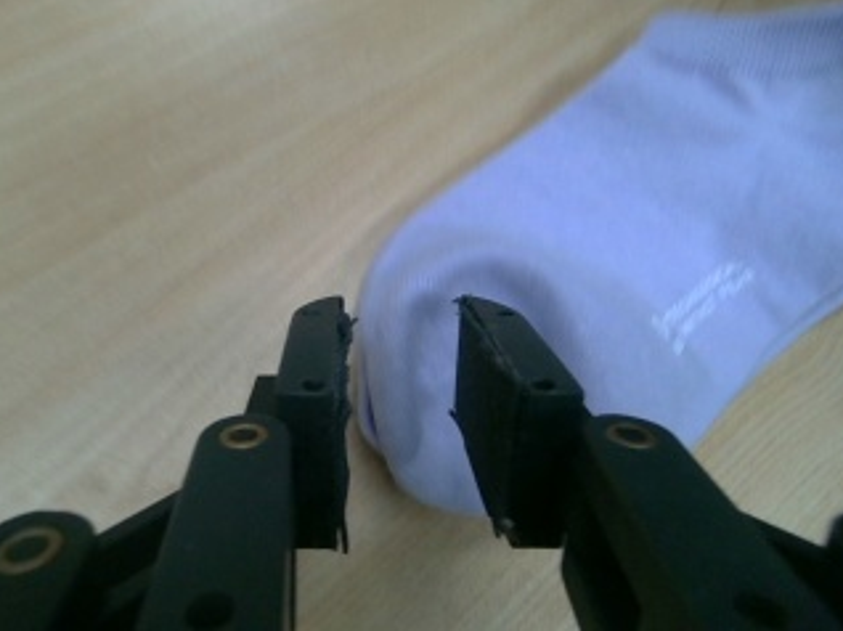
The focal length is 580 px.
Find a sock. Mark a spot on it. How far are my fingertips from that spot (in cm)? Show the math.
Where the fingertips would meet: pixel (391, 351), depth ~ 11.4 cm
Sock: pixel (679, 224), depth ~ 14.5 cm
Ahead = object depth - fingertip depth = 14.5 - 11.4 = 3.1 cm
Right of the fingertips ~ 7.6 cm
Down from the fingertips ~ -3.0 cm
Distance = sqrt(ahead**2 + right**2 + down**2) = sqrt(3.1**2 + 7.6**2 + (-3.0)**2) = 8.7 cm
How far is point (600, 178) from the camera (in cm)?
14.9
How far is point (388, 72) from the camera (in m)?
0.163
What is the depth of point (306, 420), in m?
0.073
